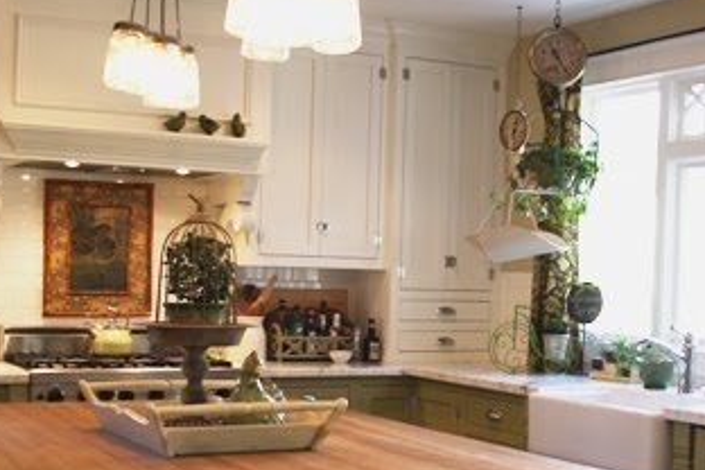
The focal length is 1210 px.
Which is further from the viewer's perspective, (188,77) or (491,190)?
(491,190)

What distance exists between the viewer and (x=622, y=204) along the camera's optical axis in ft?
18.3

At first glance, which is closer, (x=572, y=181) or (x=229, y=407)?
(x=229, y=407)

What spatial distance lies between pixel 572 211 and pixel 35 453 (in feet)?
10.9

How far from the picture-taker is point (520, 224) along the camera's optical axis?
531cm

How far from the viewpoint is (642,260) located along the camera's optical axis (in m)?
5.44

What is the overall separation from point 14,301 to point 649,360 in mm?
2793

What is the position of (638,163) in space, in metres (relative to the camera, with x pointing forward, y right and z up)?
(5.49, 1.30, 0.32)

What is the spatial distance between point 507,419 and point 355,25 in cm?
283

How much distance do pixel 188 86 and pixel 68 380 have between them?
2.05 metres

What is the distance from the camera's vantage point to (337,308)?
6.19 metres

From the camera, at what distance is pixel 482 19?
577 cm

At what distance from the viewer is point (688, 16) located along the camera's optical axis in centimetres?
508

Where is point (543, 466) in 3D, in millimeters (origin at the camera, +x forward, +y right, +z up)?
(2629, 422, -511)

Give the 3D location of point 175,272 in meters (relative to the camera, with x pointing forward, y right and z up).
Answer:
(2.90, -0.42, -0.09)

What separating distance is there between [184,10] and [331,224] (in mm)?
1198

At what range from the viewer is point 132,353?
539 centimetres

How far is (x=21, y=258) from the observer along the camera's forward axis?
18.0ft

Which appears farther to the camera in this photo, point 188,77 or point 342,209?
point 342,209

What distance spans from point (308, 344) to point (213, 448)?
3180mm

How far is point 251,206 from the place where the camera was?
558 cm
